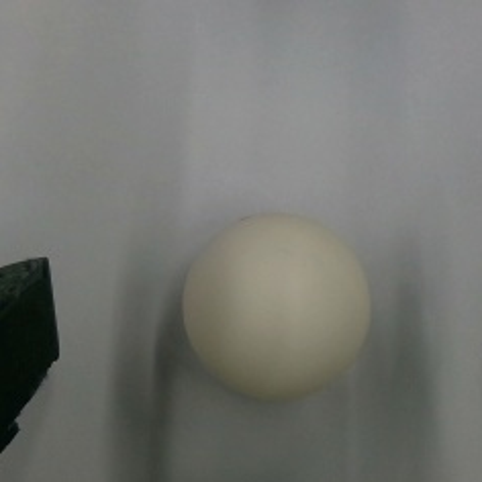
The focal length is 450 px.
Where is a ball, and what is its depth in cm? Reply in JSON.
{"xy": [274, 305], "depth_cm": 8.7}
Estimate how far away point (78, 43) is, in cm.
14.1
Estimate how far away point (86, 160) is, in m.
0.13
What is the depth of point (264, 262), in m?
0.09
